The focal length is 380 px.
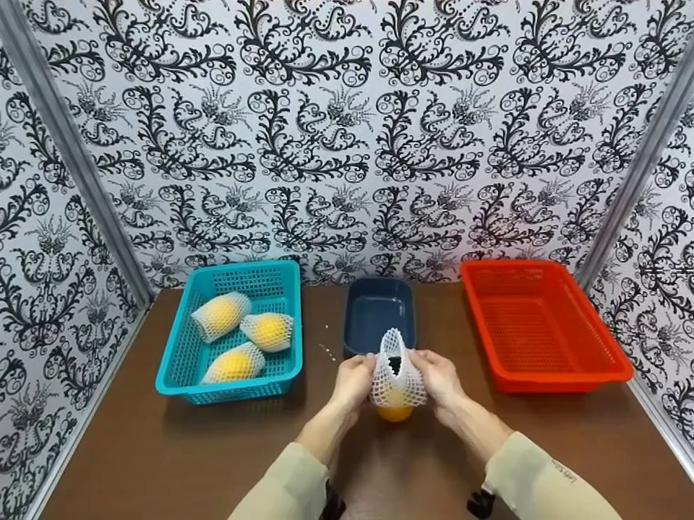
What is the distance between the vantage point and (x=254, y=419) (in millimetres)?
772

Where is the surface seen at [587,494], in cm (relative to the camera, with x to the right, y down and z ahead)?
(30.3, 29.5, 46.5)

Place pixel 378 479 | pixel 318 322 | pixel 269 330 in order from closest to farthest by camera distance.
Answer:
pixel 378 479, pixel 269 330, pixel 318 322

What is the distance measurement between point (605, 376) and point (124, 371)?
0.97 metres

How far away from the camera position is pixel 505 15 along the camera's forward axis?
2.021 ft

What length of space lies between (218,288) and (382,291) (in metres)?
0.41

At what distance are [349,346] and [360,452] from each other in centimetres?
21.5

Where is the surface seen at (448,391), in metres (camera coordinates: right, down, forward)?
(0.161, 0.210, 0.597)

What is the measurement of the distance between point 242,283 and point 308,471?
55.8cm

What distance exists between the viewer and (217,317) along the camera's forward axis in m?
0.88

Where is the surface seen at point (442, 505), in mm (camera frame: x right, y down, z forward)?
(155, 397, 608)

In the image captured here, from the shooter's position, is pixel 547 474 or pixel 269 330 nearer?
pixel 547 474

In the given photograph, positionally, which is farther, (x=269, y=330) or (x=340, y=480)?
(x=269, y=330)

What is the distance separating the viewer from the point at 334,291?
100.3cm

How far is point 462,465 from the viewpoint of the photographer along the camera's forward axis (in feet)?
2.17

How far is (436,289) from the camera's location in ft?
3.17

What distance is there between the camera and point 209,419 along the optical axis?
0.76 m

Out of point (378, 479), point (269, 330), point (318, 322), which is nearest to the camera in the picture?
point (378, 479)

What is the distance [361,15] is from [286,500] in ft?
2.34

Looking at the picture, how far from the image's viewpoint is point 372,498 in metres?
0.64

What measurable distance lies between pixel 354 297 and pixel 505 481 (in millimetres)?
527

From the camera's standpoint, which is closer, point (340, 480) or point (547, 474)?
point (547, 474)

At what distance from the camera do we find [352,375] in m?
0.61
